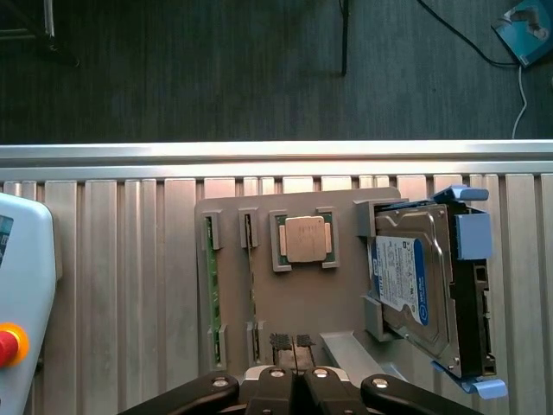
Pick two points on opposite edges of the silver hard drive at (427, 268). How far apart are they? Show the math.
True size ≈ 10.1 cm
Edges: (421, 205), (436, 361)
Apparent size = √((436 − 421)² + (361 − 205)²) = 157 px
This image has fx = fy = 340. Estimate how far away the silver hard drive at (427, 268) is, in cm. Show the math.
Depth = focal length × true size / apparent size = 340 × 10.1 / 157 = 21.9 cm
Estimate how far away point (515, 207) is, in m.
0.36
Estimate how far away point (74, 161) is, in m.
0.34
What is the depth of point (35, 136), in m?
1.15
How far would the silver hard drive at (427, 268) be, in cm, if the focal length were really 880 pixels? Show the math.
Depth = focal length × true size / apparent size = 880 × 10.1 / 157 = 56.6 cm
